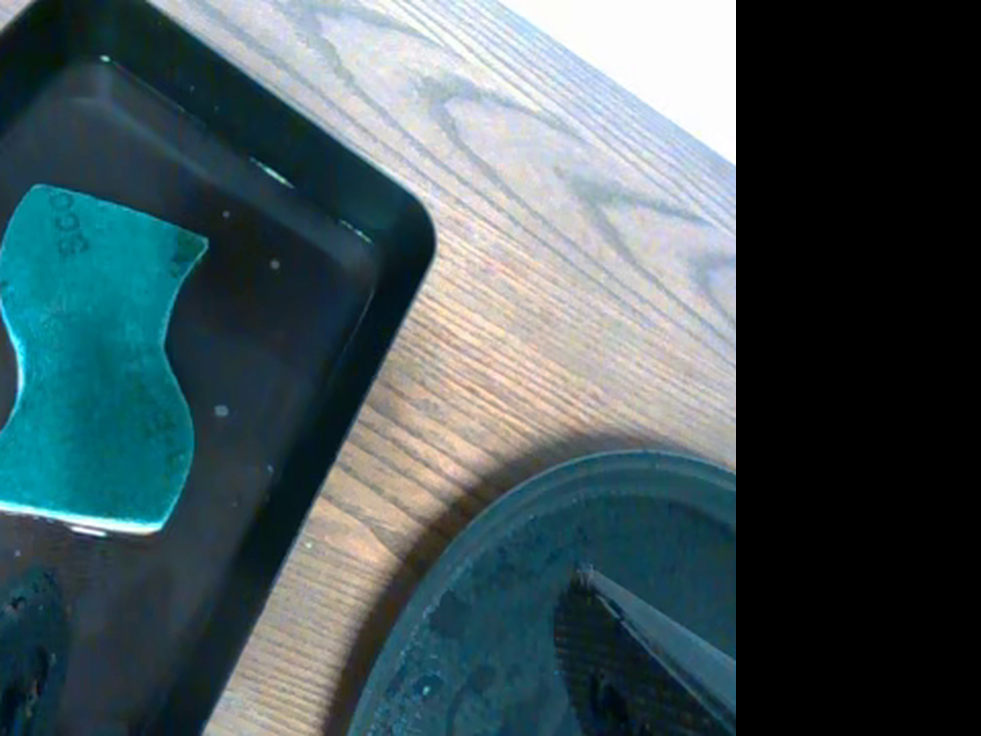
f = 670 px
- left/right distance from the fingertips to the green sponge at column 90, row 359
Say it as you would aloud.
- three inches left
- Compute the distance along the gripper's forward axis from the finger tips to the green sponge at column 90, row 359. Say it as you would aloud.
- five inches
